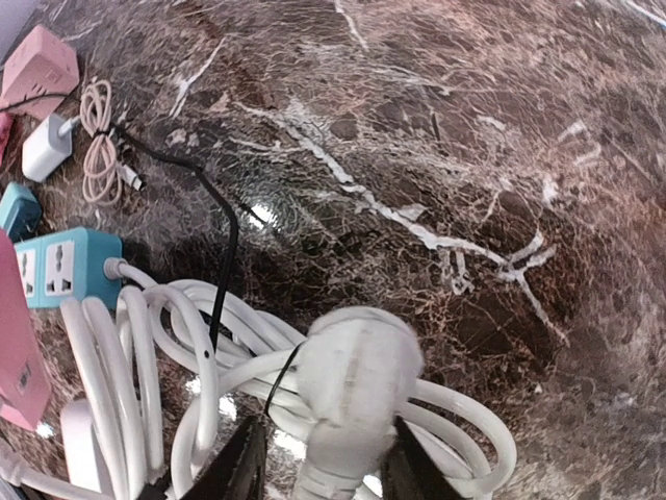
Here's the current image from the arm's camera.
What distance is the spot at pixel x=443, y=70 from the camera at?

17.9 centimetres

What's the depth of the spot at pixel x=247, y=167 in this frame?

19.6 centimetres

What depth does the camera see the spot at pixel x=570, y=163 at?

15.5 centimetres

Where along the depth axis is the spot at pixel x=194, y=244, counting from the camera?

19.7 centimetres

what depth is the spot at pixel x=349, y=211 at

17.9 centimetres

